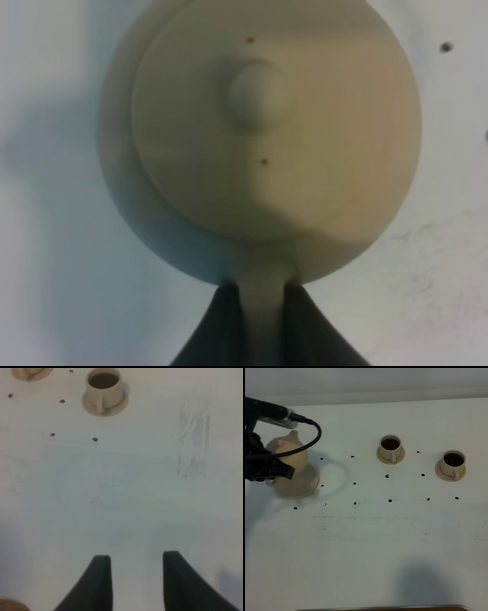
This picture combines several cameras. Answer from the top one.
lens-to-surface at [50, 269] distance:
0.227 m
